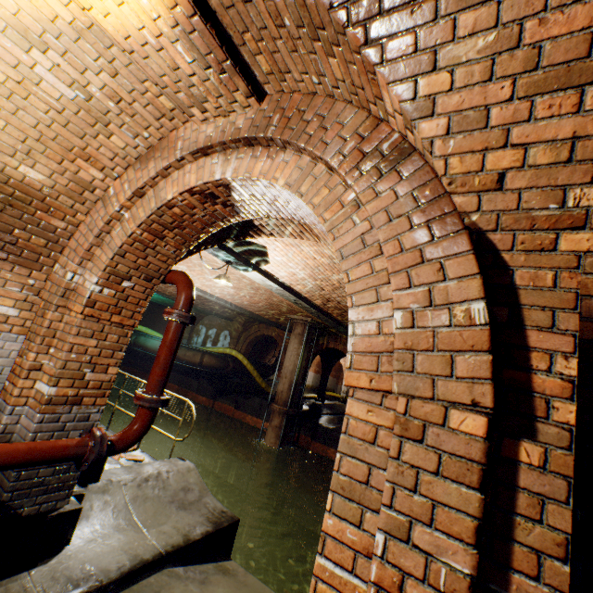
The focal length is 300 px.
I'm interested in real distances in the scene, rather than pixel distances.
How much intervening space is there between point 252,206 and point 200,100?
1020mm

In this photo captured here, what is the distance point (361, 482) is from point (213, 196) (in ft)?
9.30

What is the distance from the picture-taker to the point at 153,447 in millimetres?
18594

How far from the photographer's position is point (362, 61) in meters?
1.55

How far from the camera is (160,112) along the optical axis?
9.71 ft

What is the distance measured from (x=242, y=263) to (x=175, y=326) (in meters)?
3.01

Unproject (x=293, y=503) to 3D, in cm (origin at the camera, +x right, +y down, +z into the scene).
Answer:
(-15, 982, 1406)

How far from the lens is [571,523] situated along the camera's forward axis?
116 cm

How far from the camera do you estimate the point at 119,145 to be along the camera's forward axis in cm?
318

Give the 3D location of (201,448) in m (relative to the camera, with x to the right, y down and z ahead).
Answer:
(-5.61, 9.00, 17.52)

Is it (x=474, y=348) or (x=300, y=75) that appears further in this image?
(x=300, y=75)

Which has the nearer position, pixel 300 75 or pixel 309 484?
pixel 300 75

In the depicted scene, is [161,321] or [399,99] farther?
[161,321]

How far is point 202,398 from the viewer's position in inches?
725

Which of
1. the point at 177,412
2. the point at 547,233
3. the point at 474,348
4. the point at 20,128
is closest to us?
the point at 474,348

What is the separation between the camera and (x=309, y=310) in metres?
9.74

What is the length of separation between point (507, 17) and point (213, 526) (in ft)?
19.6

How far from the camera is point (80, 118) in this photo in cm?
288

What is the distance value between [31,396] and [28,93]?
299 cm

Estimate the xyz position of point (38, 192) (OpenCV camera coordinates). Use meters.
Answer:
(-2.75, -1.11, 3.15)

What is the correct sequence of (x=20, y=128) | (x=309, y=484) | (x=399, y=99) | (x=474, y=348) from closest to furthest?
1. (x=474, y=348)
2. (x=399, y=99)
3. (x=20, y=128)
4. (x=309, y=484)

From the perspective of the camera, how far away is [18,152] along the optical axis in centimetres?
288

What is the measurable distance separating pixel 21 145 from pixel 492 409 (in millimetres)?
4260
